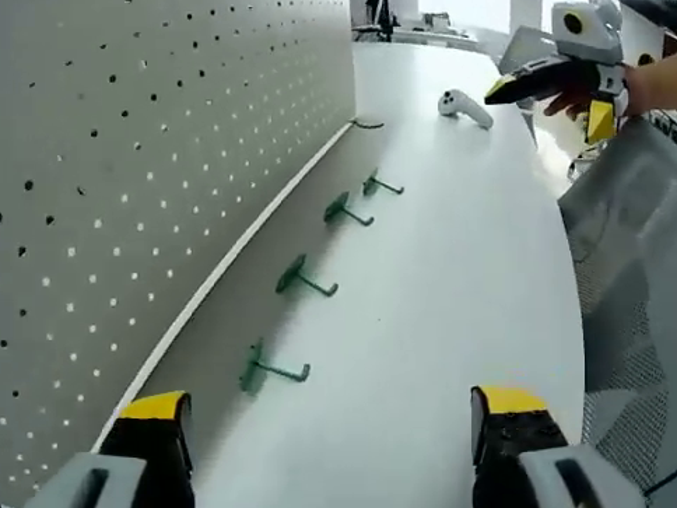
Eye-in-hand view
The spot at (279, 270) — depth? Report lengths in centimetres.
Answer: I'd say 27.7 cm.
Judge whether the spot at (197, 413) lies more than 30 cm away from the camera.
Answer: No
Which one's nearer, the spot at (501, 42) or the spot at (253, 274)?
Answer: The spot at (253, 274).
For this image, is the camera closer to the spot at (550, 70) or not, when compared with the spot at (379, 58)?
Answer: Yes
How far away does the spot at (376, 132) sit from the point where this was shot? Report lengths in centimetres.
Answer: Depth: 47.9 cm.
